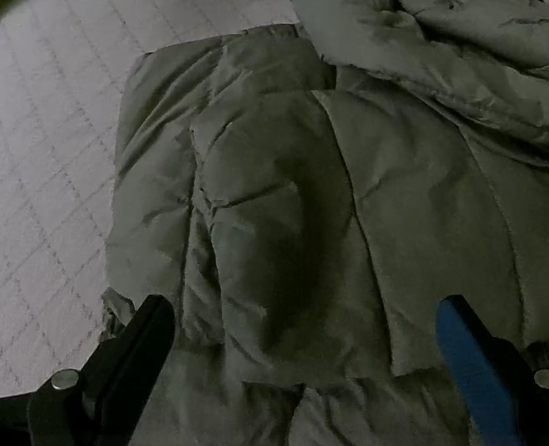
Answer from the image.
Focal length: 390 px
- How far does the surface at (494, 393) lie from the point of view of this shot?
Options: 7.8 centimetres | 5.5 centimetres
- 7.8 centimetres
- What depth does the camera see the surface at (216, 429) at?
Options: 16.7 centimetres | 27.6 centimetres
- 16.7 centimetres
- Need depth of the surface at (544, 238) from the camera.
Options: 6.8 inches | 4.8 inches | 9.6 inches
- 6.8 inches
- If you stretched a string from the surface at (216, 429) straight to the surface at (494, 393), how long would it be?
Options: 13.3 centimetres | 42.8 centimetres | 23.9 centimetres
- 13.3 centimetres
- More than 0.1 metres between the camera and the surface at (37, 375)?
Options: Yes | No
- Yes
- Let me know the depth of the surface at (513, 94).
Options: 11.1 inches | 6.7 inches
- 6.7 inches
